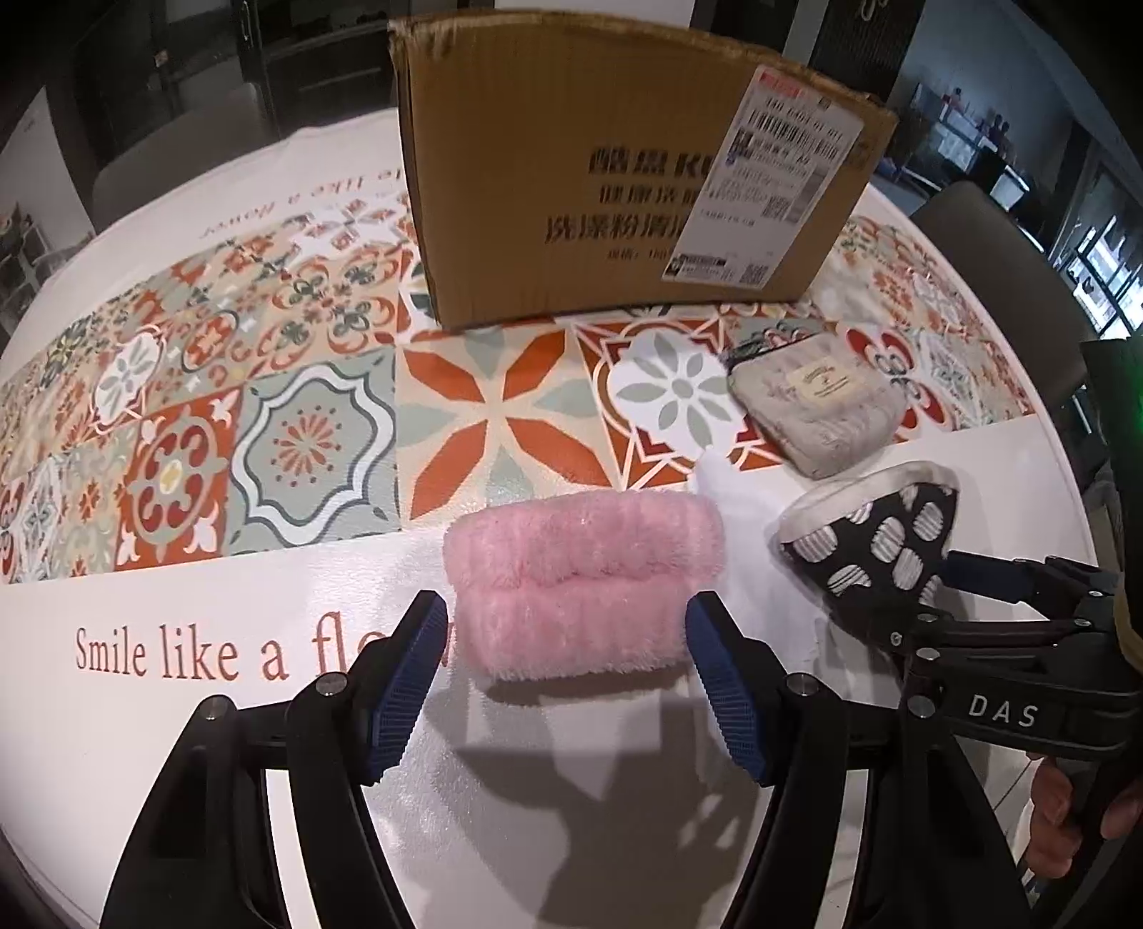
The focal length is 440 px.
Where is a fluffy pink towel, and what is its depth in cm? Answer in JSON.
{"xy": [569, 585], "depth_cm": 10.8}
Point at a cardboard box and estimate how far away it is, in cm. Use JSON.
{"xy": [561, 143], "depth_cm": 12.5}
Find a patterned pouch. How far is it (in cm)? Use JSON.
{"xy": [819, 401], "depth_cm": 18.8}
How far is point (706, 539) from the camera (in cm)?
11.8
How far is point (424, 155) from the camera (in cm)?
11.6
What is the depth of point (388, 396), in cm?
18.9
